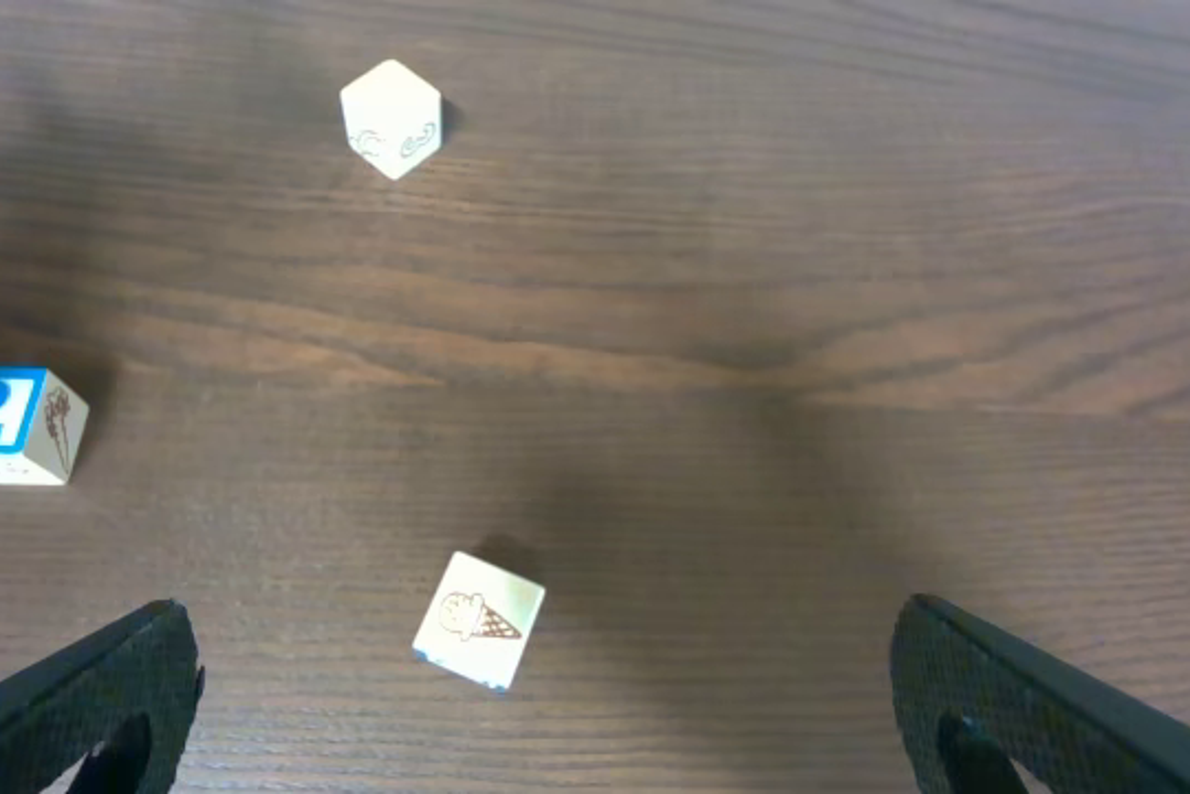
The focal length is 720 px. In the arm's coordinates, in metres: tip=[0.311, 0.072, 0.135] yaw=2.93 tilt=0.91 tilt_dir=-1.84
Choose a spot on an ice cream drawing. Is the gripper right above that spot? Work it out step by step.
Ice cream drawing: pixel (468, 618)
Going straight down, the gripper lands at: (495, 719)
Error right in the image ≈ -0.010 m
Error up in the image ≈ 0.026 m
Image right, in the arm's axes = (cos(yaw), sin(yaw)) = (cos(2.93), sin(2.93)) = (-0.978, 0.210)
Image up, in the arm's axes = (-sin(yaw), cos(yaw)) = (-0.210, -0.978)
Move = error right × image right + error up × image up = -0.010 × (-0.978, 0.210) + 0.026 × (-0.210, -0.978) = (0.004, -0.028) m
Goal = tip + move = (0.311, 0.072) + (0.004, -0.028) = (0.315, 0.044) m
Length of the move = √(0.004² + (-0.028)²) = 0.028 m
Lined up (within 0.02 m)? 0.028 ≥ 0.02, so no
